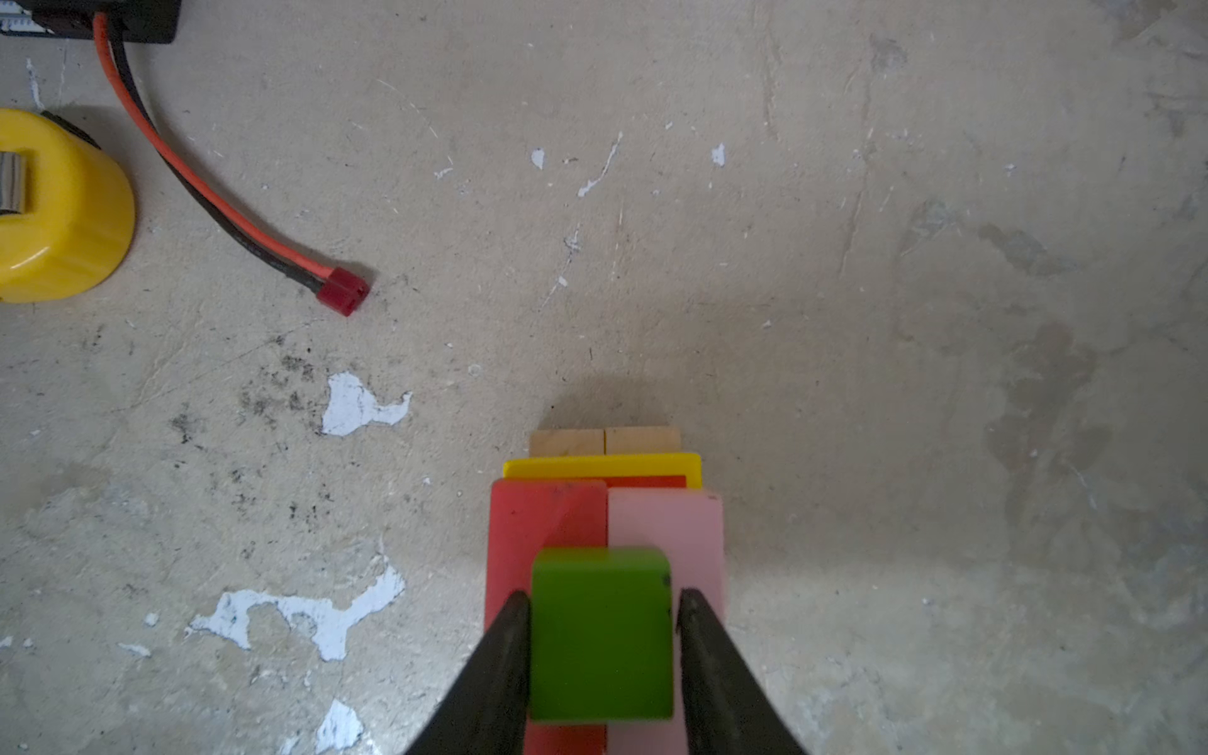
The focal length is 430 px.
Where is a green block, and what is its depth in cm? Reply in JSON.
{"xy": [601, 591], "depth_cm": 8.9}
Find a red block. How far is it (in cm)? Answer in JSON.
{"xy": [543, 512], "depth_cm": 10.6}
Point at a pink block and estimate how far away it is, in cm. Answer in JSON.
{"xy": [673, 520], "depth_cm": 10.6}
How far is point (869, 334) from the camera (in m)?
0.161
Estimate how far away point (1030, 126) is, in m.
0.176
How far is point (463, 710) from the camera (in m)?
0.063
